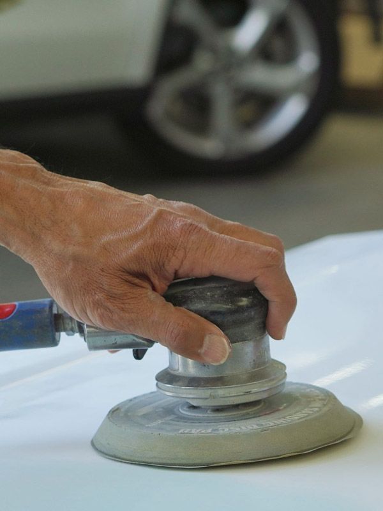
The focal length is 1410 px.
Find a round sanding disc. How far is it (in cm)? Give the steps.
Position in the image: (224, 428)
Opposite edges: (94, 438), (360, 419)
Size in pixels = sqrt((360 - 94)^2 + (438 - 419)^2) = 267 px
Physical size ≈ 15.0 cm
Depth = focal length * physical size / size in pixels = 1410 * 15.0 / 267 = 79.2 cm
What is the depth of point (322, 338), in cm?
95.9
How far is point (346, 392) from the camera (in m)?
0.867
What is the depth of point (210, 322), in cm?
77.7
